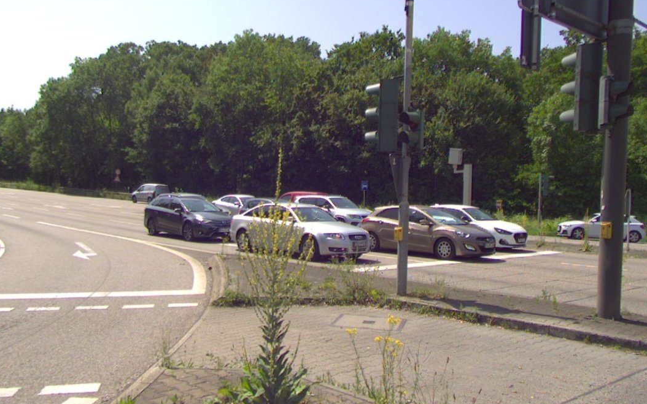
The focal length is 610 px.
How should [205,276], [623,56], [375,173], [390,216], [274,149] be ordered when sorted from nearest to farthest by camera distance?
[623,56]
[205,276]
[390,216]
[375,173]
[274,149]

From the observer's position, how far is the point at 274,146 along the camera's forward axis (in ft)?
161

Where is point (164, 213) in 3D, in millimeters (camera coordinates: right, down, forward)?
(-5845, 398, 22016)

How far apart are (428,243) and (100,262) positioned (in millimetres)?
8985

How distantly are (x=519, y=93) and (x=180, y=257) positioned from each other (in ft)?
123

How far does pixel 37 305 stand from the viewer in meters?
8.98

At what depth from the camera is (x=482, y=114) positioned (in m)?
43.8

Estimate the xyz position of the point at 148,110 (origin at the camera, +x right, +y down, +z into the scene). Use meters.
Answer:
(-17.62, -8.89, 60.26)

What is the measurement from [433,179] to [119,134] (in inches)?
1538

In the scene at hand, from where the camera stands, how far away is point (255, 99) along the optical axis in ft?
176

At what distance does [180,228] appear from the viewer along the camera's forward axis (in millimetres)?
21440

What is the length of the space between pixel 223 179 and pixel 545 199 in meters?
29.9

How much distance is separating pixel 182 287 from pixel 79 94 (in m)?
65.9

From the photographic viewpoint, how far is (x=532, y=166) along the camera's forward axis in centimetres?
4262

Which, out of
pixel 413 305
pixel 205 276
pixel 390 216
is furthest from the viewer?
pixel 390 216

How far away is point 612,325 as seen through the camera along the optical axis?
24.8 feet

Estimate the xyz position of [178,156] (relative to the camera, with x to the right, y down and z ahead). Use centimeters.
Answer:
(-1530, -463, 6313)

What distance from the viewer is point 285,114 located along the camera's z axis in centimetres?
5320

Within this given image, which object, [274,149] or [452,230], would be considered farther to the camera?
[274,149]

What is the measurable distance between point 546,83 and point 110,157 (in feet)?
160

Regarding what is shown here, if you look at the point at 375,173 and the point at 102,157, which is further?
the point at 102,157

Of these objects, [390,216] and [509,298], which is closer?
[509,298]

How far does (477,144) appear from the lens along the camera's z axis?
45053 mm
